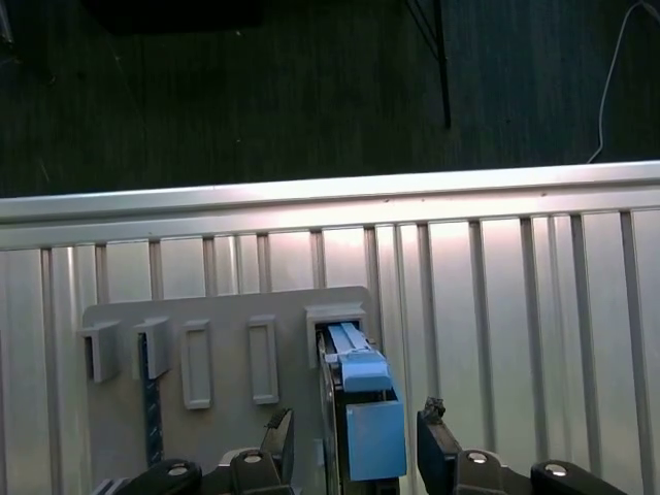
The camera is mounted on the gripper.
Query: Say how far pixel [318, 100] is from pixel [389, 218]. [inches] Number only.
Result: 36.2
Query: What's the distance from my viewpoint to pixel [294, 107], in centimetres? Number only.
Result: 112.8
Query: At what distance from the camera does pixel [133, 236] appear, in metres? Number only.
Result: 0.297
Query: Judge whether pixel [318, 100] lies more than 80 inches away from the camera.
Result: No.
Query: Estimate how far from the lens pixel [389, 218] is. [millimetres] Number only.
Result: 305
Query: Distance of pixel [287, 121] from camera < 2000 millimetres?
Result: Yes.
